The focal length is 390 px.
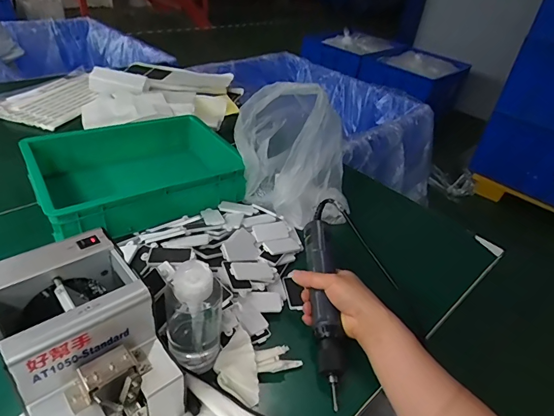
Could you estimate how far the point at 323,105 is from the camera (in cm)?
62.5

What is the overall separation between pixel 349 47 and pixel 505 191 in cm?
129.1

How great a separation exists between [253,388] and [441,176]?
2.064 meters

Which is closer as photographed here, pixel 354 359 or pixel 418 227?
pixel 354 359

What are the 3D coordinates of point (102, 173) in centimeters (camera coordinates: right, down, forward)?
(-34.1, -6.7, 76.5)

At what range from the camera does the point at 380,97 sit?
135.8 cm

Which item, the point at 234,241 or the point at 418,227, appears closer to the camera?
the point at 234,241

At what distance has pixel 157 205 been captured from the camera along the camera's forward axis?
629 millimetres

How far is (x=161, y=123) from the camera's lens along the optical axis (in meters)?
0.817

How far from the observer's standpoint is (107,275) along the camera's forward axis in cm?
43.5

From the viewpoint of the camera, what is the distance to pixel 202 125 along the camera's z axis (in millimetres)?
806

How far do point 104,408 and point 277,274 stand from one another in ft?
0.957

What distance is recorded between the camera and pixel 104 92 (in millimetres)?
1006

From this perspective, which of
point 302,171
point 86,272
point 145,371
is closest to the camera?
point 145,371

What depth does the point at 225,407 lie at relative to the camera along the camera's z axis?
1.401 feet

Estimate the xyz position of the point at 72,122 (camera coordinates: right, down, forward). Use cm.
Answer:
(-47.0, -19.6, 89.9)

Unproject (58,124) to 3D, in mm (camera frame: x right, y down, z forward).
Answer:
(-494, -189, 886)

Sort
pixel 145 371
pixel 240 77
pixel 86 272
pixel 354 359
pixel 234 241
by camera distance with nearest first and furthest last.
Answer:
pixel 145 371 → pixel 86 272 → pixel 354 359 → pixel 234 241 → pixel 240 77

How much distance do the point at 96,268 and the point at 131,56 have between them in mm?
1324

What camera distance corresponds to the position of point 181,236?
1.922ft

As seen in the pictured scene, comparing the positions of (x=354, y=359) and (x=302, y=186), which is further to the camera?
(x=302, y=186)

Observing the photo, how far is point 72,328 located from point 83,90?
86.0cm

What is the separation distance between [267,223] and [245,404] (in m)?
0.298
